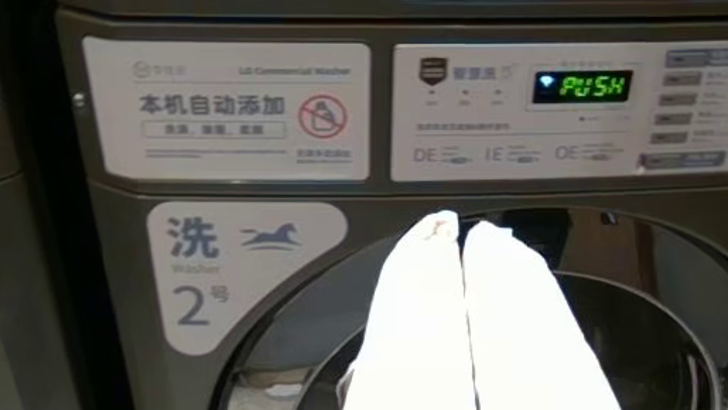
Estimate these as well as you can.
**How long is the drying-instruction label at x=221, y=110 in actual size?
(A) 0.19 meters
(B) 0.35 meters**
(A) 0.19 meters

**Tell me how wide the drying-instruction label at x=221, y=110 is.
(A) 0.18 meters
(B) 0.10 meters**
(B) 0.10 meters

